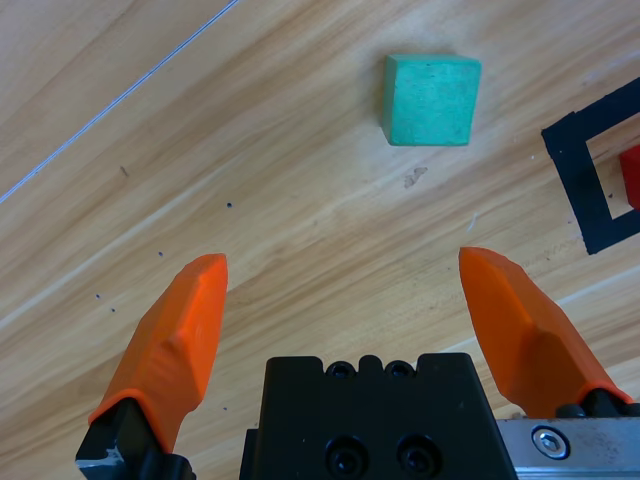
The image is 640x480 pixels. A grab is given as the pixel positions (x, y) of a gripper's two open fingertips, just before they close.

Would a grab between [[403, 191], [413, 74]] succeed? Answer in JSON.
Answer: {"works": false, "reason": "finger_hits_object"}

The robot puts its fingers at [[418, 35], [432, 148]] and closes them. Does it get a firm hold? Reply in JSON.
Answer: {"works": true}

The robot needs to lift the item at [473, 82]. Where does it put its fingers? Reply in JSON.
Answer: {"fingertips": [[364, 95], [479, 96]]}

